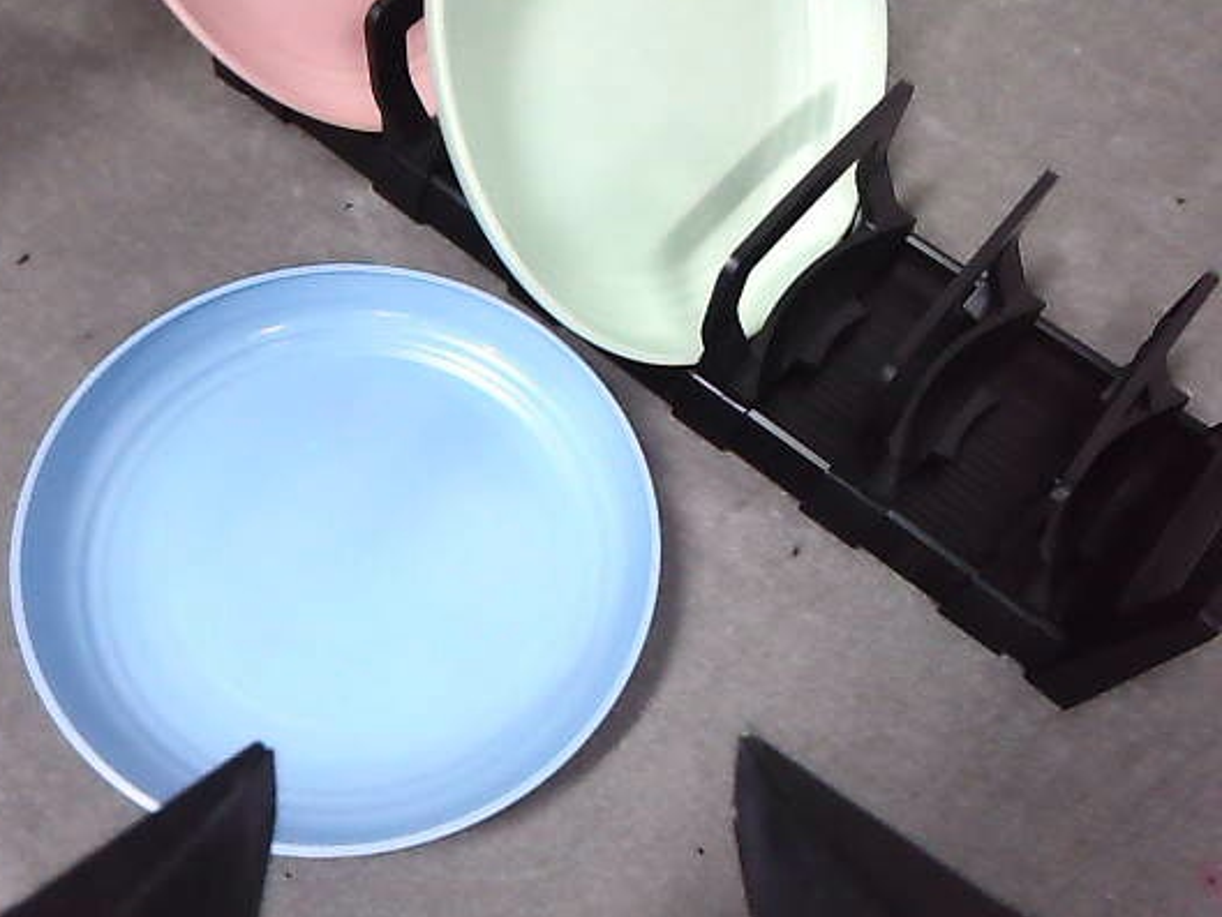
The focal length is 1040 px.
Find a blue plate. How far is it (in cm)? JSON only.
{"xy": [333, 555], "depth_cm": 34.4}
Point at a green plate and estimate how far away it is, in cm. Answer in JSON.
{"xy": [645, 137], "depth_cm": 35.9}
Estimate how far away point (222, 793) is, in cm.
10.6
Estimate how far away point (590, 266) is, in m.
0.346
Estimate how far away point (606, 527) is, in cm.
34.6
